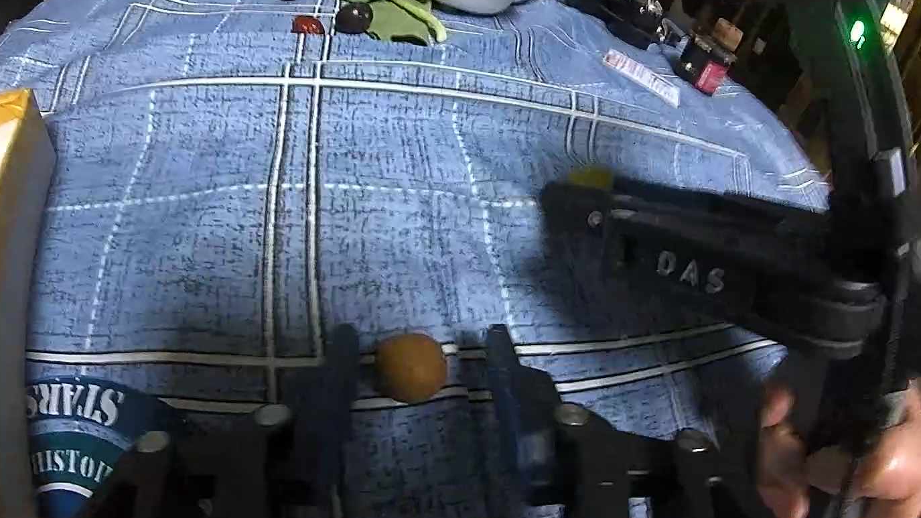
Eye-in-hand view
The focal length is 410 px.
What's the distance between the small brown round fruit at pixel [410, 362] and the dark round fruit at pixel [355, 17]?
I get 23.9 cm.
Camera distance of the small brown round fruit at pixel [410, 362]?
The depth is 10.9 cm.
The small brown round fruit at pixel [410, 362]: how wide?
Around 2.0 cm, I'd say.
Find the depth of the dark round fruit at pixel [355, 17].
25.6 cm from the camera.
